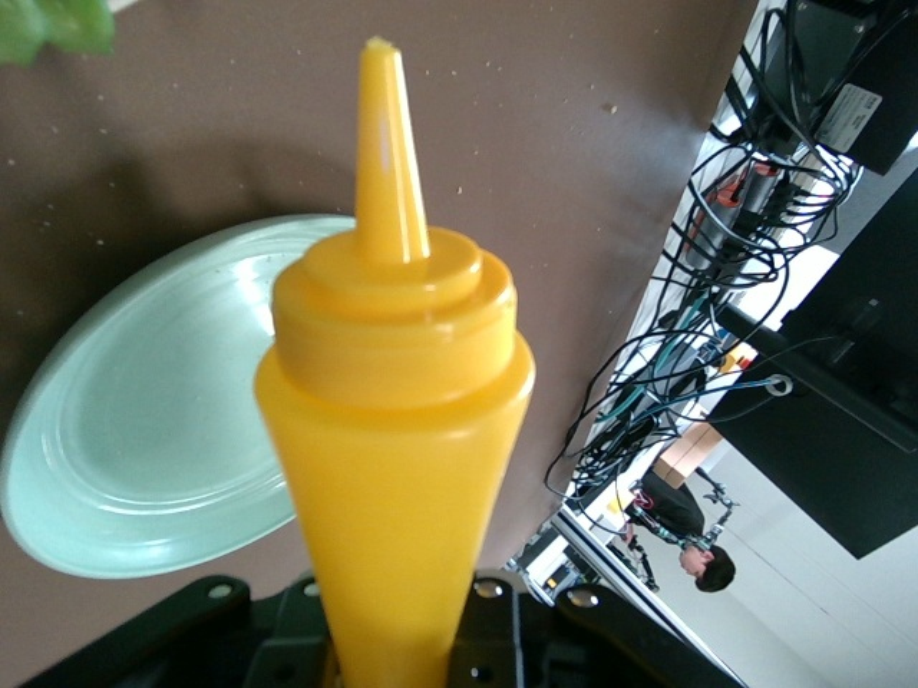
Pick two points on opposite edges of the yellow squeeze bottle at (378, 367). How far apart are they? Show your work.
Physical size ≈ 3.7 cm
Opposite edges: (276, 337), (523, 410)
Apparent size = sqrt((523 - 276)^2 + (410 - 337)^2) = 258 px
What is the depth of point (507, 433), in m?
0.08
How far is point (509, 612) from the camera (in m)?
0.11
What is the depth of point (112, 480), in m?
0.23
